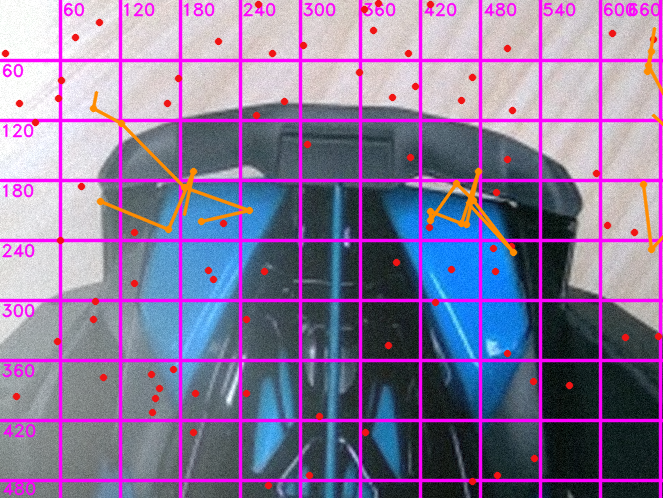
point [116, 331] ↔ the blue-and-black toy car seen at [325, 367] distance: 3cm
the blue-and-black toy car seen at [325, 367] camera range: 8cm
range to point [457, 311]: 8cm
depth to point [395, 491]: 7cm
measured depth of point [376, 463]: 7cm
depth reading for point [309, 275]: 8cm
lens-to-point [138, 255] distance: 8cm
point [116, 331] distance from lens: 8cm
